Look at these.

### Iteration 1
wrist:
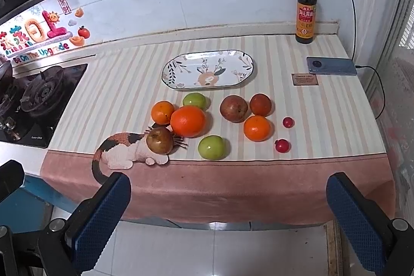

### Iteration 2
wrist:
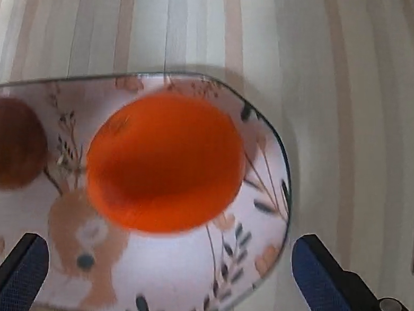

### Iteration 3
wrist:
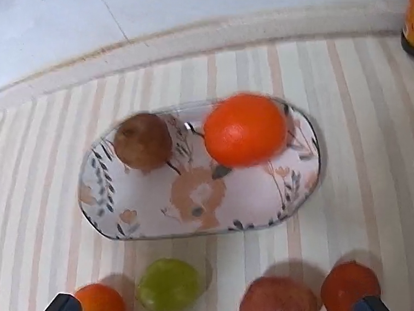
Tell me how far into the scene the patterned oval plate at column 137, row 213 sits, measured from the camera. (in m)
0.375 m

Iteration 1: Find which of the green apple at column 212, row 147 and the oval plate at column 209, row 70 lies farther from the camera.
the oval plate

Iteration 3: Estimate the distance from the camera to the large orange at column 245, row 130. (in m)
0.306 m

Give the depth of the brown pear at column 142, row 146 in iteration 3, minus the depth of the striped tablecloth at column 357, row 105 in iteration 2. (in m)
0.133 m

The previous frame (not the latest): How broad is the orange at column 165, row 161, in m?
0.079 m

